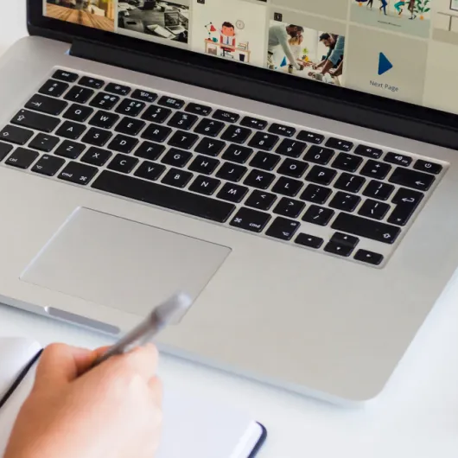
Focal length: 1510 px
Q1. Compute the real length of the keyboard key @ (164, 196).
A1. I make the keyboard key @ (164, 196) about 0.088 meters.

Q2. Can you estimate how long the black keyboard is?
A2. Somewhere around 0.271 meters.

Q3. Give the true size of the trackpad along its longest axis.
A3. Somewhere around 0.112 meters.

Q4. Measure how far the keyboard key @ (164, 196) and the trackpad @ (123, 263) are from each other.
A4. About 0.064 meters.

